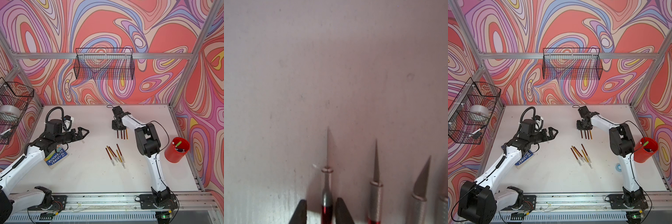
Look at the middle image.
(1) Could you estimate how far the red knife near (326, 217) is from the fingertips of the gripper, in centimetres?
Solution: 0.8 cm
